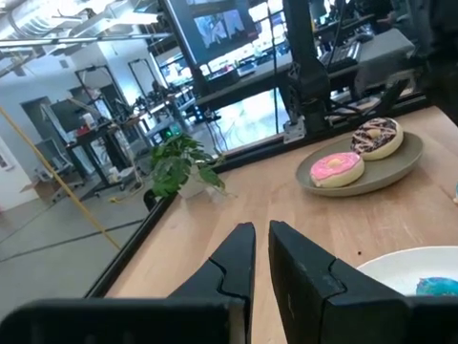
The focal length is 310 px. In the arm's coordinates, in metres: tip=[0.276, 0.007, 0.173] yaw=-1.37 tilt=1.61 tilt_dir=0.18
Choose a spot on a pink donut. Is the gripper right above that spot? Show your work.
Pink donut: pixel (337, 169)
Going straight down, the gripper lands: below the image
Error right in the image ≈ 0.110 m
Error up in the image ≈ 0.345 m
Image right, in the arm's axes = (cos(yaw), sin(yaw)) = (cos(-1.37), sin(-1.37)) = (0.199, -0.980)
Image up, in the arm's axes = (-sin(yaw), cos(yaw)) = (0.980, 0.199)
Move = error right × image right + error up × image up = 0.110 × (0.199, -0.980) + 0.345 × (0.980, 0.199) = (0.360, -0.039) m
Goal = tip + move = (0.276, 0.007) + (0.360, -0.039) = (0.636, -0.032) m
Distance to move = √(0.360² + (-0.039)²) = 0.362 m
Lined up (within 0.02 m)? 0.362 ≥ 0.02, so no
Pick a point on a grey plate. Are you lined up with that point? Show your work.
Grey plate: pixel (399, 165)
Going straight down, the gripper lands: below the image
Error right in the image ≈ 0.195 m
Error up in the image ≈ 0.335 m
Image right, in the arm's axes = (cos(yaw), sin(yaw)) = (cos(-1.37), sin(-1.37)) = (0.199, -0.980)
Image up, in the arm's axes = (-sin(yaw), cos(yaw)) = (0.980, 0.199)
Move = error right × image right + error up × image up = 0.195 × (0.199, -0.980) + 0.335 × (0.980, 0.199) = (0.367, -0.124) m
Goal = tip + move = (0.276, 0.007) + (0.367, -0.124) = (0.643, -0.117) m
Distance to move = √(0.367² + (-0.124)²) = 0.387 m
Lined up (within 0.02 m)? 0.387 ≥ 0.02, so no
